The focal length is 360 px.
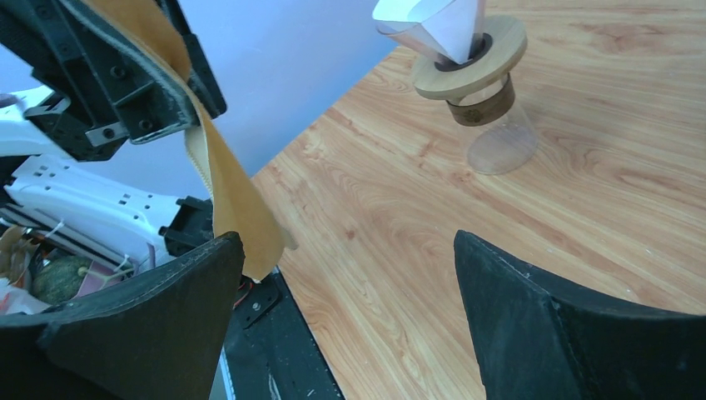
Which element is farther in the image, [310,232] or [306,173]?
[306,173]

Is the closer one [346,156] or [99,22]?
[99,22]

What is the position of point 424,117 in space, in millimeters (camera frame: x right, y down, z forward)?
(122, -131, 581)

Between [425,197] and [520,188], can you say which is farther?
[425,197]

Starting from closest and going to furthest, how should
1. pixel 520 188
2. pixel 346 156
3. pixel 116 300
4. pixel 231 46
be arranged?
pixel 116 300, pixel 520 188, pixel 346 156, pixel 231 46

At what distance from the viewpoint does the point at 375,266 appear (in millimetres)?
447

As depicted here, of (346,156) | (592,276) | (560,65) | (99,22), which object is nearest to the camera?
(99,22)

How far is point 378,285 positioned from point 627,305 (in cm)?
36.3

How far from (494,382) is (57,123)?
14.22 inches

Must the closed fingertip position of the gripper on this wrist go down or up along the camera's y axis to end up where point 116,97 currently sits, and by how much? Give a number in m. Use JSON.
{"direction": "up", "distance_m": 0.073}

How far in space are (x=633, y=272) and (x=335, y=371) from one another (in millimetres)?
299

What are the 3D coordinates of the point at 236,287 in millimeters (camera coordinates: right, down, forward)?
(-45, 35, 141)

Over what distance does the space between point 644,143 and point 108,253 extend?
921 mm

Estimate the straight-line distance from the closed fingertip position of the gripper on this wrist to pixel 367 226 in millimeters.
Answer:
350

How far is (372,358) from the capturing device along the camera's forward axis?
37.4cm

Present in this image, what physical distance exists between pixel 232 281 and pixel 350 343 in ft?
0.979

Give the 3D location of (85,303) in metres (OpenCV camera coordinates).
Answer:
(-0.056, 0.023, 0.075)

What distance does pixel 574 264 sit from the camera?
326 mm

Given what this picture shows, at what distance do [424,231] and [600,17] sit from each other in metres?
0.409

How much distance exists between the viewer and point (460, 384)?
0.316 meters

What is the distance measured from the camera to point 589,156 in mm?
384

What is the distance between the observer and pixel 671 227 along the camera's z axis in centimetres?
30.4

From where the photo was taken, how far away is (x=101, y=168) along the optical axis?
689mm

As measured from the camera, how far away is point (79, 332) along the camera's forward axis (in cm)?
6.1

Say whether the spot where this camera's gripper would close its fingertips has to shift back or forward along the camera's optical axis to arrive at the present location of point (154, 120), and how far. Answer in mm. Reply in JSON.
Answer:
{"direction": "forward", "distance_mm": 49}

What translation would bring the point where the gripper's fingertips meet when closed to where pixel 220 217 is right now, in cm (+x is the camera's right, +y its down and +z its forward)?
(-5.6, -0.8, 2.2)

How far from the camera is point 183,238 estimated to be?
0.449 m
